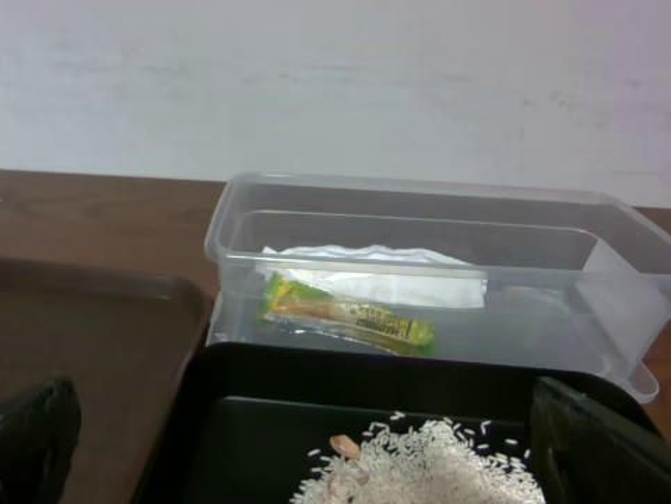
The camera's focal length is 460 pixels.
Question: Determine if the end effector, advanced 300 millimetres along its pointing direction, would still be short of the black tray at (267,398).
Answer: No

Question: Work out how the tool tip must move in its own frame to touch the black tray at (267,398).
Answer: Move 20 millimetres left, 146 millimetres down and 164 millimetres forward.

